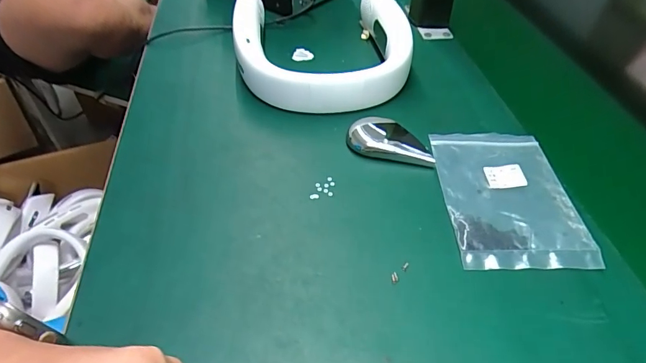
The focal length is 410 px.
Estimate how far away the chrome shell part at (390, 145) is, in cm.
38.7
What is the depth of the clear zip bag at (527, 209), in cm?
34.6
